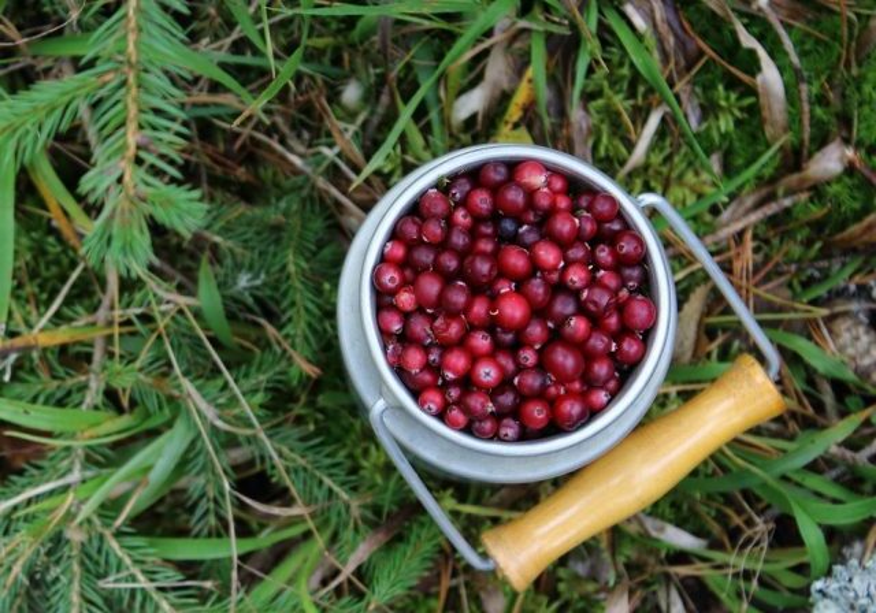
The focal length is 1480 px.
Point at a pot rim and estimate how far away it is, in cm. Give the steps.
Location: (654, 272)
Endpoints: (389, 207), (657, 385)
Apparent size = √((657 - 389)² + (385 - 207)²) = 322 px
Actual size ≈ 9.3 cm
Depth = focal length · actual size / apparent size = 1480 · 9.3 / 322 = 42.7 cm
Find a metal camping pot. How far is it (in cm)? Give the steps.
Location: (560, 453)
Endpoints: (338, 301), (708, 453)
Apparent size = √((708 - 338)² + (453 - 301)²) = 400 px
Actual size ≈ 12.1 cm
Depth = focal length · actual size / apparent size = 1480 · 12.1 / 400 = 44.8 cm
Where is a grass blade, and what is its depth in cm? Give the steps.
Location: (656, 81)
Endpoints: (608, 7), (720, 182)
Apparent size = √((720 - 608)² + (182 - 7)²) = 208 px
Actual size ≈ 6.9 cm
Depth = focal length · actual size / apparent size = 1480 · 6.9 / 208 = 49.1 cm
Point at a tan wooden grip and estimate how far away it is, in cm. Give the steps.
Location: (633, 471)
Endpoints: (498, 567), (769, 381)
Apparent size = √((769 - 498)² + (567 - 381)²) = 329 px
Actual size ≈ 10.1 cm
Depth = focal length · actual size / apparent size = 1480 · 10.1 / 329 = 45.4 cm
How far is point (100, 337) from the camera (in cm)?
50.4
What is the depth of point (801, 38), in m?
0.513
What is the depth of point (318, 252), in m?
0.518
